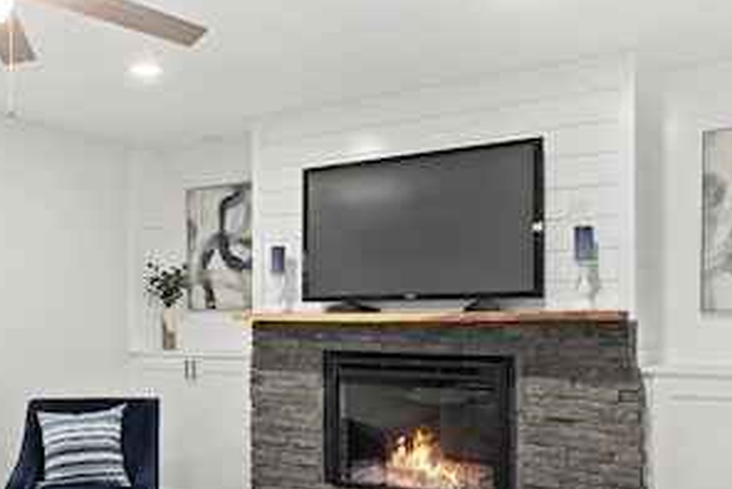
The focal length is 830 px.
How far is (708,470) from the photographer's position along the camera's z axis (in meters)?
3.57

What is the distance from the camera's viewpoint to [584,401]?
12.1ft

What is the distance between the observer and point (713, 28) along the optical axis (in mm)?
3462

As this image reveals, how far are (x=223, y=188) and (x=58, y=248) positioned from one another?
3.67ft

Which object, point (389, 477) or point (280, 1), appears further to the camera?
point (389, 477)

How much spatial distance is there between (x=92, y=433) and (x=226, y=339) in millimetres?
1520

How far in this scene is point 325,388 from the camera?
432 cm

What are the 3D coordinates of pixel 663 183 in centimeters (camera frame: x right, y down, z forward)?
(130, -25, 398)

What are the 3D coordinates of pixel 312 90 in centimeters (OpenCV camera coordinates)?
(-28, -75, 413)

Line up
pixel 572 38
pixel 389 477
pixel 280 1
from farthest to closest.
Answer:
1. pixel 389 477
2. pixel 572 38
3. pixel 280 1

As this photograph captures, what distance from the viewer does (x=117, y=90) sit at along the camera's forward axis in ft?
13.1

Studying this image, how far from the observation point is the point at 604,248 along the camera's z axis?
3.77m

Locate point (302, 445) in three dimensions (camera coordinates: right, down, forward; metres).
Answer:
(-0.34, 1.08, 4.34)

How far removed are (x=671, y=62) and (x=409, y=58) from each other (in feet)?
3.75

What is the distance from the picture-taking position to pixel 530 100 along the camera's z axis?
3958 mm

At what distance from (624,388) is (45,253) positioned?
10.4 ft

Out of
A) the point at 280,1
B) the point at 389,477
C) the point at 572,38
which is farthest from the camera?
the point at 389,477

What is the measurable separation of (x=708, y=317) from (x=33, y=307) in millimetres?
3448

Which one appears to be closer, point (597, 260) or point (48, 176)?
point (597, 260)

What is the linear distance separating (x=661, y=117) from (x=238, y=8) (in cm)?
204

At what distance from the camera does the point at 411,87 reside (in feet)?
13.6

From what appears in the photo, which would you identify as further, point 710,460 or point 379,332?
point 379,332

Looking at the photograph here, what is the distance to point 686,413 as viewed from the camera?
11.9ft
